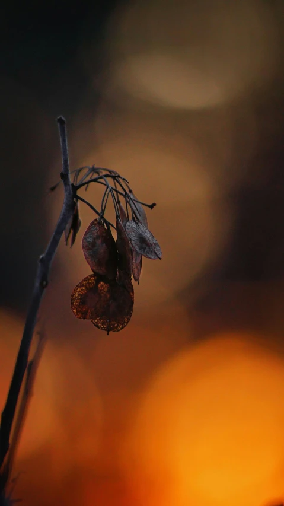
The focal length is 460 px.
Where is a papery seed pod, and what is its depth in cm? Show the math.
Pixel: (102, 302)
Edge pixels: (74, 288), (130, 317)
Size in pixels = sqrt((130 - 74)^2 + (317 - 288)^2) = 63 px
Physical size: about 2.3 cm
Depth = focal length * physical size / size in pixels = 460 * 2.3 / 63 = 16.8 cm
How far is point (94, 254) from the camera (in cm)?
16.2
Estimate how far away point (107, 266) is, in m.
0.164
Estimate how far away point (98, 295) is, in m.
0.169
